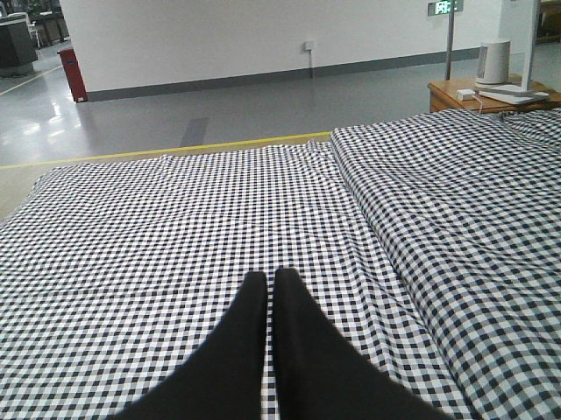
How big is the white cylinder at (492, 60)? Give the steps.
True size ≈ 17.6 cm
Endpoints: (491, 84), (494, 39)
Size in pixels = √((494 − 491)² + (84 − 39)²) = 45 px
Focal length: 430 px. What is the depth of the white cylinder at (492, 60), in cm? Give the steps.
Depth = focal length × true size / size in pixels = 430 × 17.6 / 45 = 168.2 cm
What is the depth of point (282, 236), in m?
0.98
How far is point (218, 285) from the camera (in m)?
0.84
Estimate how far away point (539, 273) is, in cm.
65.0
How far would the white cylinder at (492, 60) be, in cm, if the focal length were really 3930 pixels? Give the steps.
Depth = focal length × true size / size in pixels = 3930 × 17.6 / 45 = 1537.1 cm
